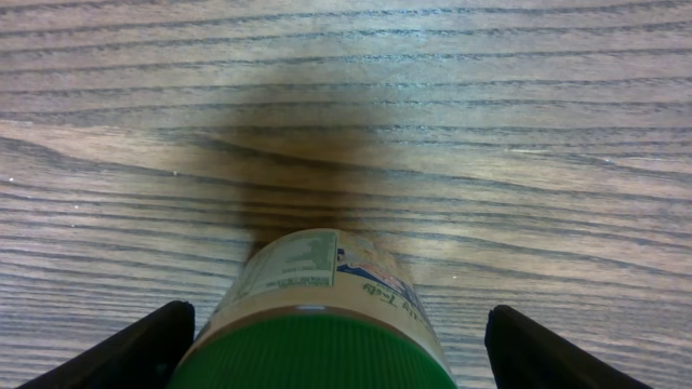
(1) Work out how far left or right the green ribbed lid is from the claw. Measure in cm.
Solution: Left 0.6 cm
